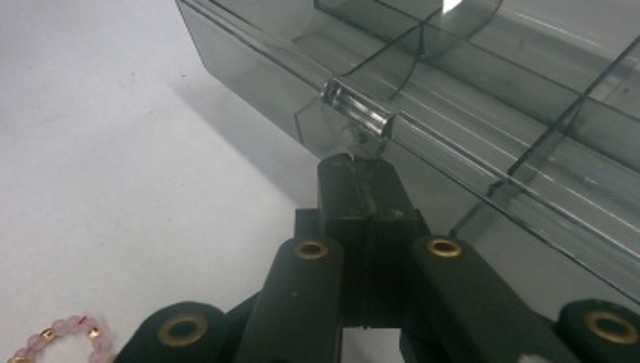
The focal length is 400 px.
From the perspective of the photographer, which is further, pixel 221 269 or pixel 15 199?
pixel 15 199

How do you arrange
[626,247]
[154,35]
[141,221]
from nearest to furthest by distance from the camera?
[626,247] → [141,221] → [154,35]

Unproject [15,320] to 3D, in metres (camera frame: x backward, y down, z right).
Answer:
(-0.118, 0.042, -0.091)

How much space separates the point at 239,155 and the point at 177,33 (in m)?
0.094

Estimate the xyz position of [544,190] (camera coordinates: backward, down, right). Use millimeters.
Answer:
(-121, 3, 69)

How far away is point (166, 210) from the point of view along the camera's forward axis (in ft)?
0.446

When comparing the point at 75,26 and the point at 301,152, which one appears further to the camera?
the point at 75,26

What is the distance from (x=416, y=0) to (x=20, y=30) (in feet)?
0.694

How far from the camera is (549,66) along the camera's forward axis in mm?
153

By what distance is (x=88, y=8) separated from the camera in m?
0.226

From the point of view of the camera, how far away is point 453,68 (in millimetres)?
149

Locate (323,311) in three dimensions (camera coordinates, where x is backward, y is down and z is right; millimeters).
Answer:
(-56, 19, 1)

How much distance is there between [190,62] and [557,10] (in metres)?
0.157

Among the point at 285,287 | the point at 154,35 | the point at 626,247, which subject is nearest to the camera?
the point at 285,287

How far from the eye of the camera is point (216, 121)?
0.525ft

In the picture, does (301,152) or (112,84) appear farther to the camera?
(112,84)

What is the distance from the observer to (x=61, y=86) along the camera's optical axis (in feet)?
0.607

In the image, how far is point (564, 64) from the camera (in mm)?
152

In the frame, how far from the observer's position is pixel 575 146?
124 millimetres

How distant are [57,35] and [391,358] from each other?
0.229 meters

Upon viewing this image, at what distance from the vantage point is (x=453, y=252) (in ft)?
0.225

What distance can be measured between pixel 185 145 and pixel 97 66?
0.078 metres

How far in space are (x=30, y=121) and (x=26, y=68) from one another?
0.141ft
